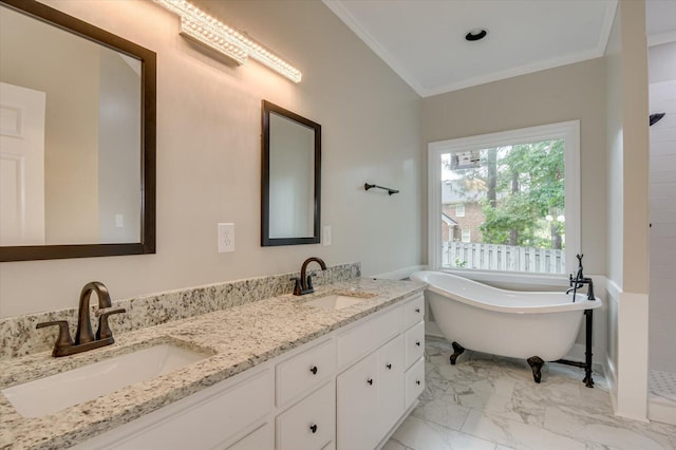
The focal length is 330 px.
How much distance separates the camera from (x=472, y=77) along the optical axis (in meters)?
3.36

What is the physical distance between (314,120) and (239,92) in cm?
60

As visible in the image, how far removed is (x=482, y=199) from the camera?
11.4ft

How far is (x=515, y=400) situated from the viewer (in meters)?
2.26

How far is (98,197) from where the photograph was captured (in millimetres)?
1084

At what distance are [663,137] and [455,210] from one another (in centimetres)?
171

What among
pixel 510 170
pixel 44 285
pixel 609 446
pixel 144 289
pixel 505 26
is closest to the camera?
pixel 44 285

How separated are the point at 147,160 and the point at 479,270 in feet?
10.5

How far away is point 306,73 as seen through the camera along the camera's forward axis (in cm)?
200

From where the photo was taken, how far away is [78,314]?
38.5 inches

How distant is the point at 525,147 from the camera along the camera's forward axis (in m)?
3.24

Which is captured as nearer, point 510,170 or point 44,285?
point 44,285

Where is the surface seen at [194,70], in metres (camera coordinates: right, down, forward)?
(-0.59, -0.64, 1.36)

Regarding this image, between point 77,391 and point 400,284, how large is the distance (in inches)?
65.0

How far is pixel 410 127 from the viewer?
11.4 ft

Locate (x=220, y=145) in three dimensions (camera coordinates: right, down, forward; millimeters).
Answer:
(-521, -353, 1462)

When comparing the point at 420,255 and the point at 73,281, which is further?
the point at 420,255

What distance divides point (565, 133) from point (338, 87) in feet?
7.22

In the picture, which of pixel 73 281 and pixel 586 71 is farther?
pixel 586 71

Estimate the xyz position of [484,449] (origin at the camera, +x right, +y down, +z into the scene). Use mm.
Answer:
(777, 1192, 1755)

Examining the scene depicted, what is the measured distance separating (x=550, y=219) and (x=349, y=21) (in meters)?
2.50

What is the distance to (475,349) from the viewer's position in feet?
9.11

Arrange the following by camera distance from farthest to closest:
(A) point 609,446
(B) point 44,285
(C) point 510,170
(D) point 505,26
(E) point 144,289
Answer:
(C) point 510,170 → (D) point 505,26 → (A) point 609,446 → (E) point 144,289 → (B) point 44,285
